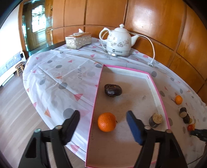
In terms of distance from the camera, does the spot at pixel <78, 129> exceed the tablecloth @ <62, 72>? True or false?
false
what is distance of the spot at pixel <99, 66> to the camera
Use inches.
approximately 12.6 inches
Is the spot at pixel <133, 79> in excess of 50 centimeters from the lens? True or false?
false
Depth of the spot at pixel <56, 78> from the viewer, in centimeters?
approximately 25.0 centimeters
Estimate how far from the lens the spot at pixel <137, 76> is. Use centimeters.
approximately 29.1 centimeters
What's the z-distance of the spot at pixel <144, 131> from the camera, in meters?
approximately 0.064 meters
